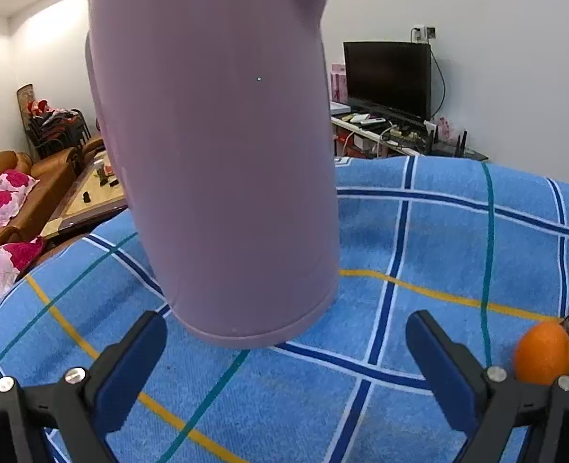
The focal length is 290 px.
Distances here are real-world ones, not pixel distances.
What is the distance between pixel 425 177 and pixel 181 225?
20.6 cm

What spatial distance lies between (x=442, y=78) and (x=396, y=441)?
5.697 ft

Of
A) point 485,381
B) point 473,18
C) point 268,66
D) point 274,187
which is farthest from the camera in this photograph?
point 473,18

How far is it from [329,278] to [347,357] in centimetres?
5.3

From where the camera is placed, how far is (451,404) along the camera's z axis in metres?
0.067

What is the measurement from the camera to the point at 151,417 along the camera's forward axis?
13.3cm

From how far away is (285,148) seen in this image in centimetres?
12.4

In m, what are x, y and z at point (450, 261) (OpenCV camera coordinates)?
(0.129, 0.023, 0.199)

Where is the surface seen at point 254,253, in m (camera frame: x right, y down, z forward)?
(-0.015, 0.011, 0.143)

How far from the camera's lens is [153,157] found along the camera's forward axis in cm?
11.4

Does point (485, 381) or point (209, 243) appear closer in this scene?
point (485, 381)

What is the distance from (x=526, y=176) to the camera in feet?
0.661

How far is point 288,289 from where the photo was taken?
0.163m

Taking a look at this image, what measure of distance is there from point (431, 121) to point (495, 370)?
1710mm

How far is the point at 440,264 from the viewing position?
202 mm

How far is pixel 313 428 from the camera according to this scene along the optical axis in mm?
126

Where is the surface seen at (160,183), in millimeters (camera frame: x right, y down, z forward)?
(-56, -21, 121)

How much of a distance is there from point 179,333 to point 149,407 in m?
0.060

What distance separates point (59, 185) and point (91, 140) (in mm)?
843

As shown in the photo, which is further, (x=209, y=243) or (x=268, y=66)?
(x=209, y=243)

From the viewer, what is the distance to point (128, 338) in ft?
0.276

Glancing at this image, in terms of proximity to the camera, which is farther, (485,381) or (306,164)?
(306,164)

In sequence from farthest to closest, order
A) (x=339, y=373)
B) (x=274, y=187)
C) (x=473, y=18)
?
(x=473, y=18) → (x=339, y=373) → (x=274, y=187)
